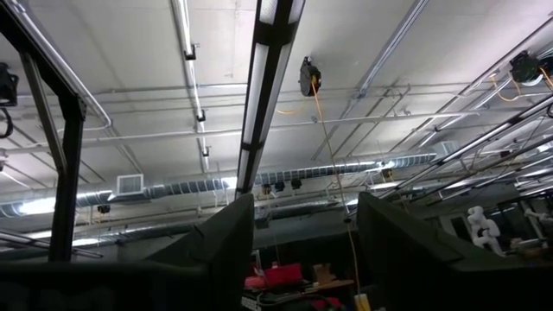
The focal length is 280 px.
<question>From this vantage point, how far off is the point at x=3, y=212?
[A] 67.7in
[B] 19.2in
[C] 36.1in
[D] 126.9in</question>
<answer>[D]</answer>
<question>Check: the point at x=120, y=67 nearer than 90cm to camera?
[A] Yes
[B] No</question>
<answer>[B]</answer>
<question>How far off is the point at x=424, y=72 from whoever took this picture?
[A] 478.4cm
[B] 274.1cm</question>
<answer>[B]</answer>
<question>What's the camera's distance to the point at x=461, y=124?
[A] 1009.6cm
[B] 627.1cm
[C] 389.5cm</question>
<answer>[C]</answer>
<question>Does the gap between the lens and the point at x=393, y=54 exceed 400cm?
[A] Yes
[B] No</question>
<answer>[B]</answer>
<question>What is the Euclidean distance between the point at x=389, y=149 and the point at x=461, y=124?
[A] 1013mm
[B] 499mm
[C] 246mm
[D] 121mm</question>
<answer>[A]</answer>
